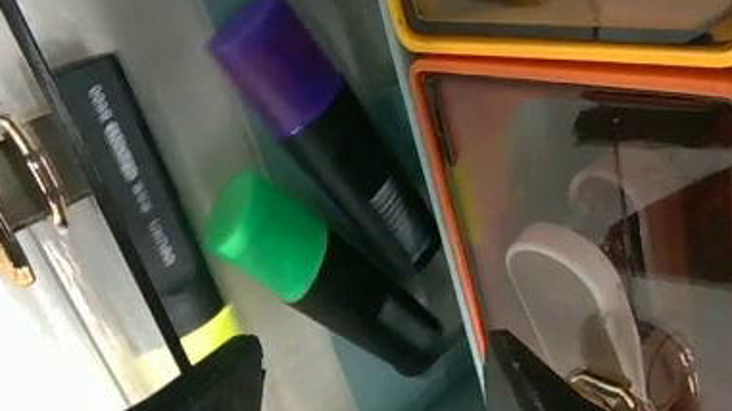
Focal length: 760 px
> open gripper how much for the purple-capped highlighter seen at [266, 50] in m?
about 0.024 meters
